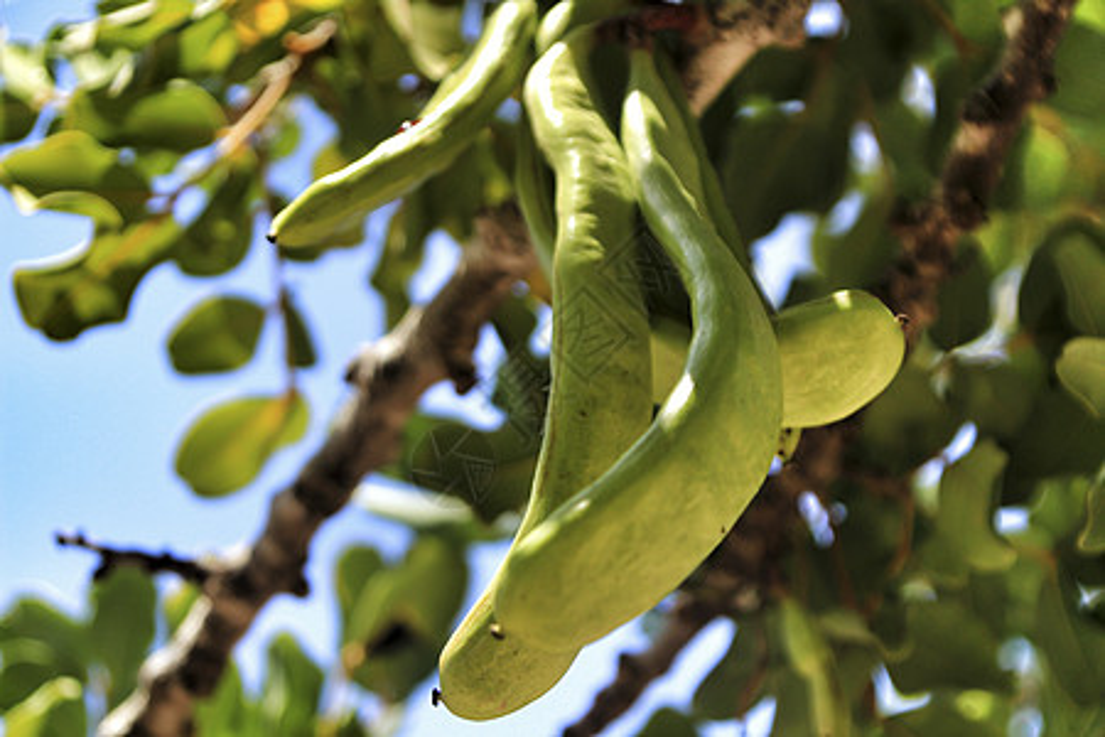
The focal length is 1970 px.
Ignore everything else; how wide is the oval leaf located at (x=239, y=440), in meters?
0.025 m
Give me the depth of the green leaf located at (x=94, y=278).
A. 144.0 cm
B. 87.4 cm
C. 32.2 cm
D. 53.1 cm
D
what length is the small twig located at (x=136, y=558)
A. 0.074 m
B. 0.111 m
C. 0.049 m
C
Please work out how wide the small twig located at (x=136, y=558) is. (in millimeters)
5 mm
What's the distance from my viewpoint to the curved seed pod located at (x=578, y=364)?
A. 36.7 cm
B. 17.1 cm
A
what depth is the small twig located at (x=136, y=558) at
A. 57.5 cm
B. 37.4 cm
A
